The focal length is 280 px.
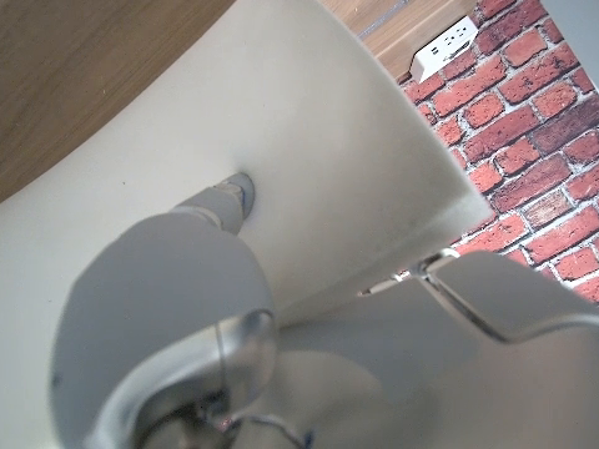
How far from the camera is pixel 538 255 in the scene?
77.4 centimetres

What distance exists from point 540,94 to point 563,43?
14.4 cm

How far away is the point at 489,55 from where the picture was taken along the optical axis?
799mm

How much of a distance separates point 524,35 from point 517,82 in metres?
0.125

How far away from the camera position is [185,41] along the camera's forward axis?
34.3 cm

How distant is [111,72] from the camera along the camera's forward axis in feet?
1.057

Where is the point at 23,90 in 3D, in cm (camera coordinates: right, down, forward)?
(-28.5, -12.7, 28.7)

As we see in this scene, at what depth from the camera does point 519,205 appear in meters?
0.781

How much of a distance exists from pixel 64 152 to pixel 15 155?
0.151 feet

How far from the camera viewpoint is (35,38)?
26.0 centimetres

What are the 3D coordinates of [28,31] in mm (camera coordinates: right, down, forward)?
(-247, -161, 254)

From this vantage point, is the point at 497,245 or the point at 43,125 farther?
the point at 497,245

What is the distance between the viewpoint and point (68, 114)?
12.97 inches

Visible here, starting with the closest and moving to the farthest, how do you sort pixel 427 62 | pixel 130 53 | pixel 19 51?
1. pixel 19 51
2. pixel 130 53
3. pixel 427 62

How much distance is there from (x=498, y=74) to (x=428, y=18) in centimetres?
32.6

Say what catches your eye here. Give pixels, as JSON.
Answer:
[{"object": "foam", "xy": [317, 162]}]

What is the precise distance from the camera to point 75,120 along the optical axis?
13.36 inches
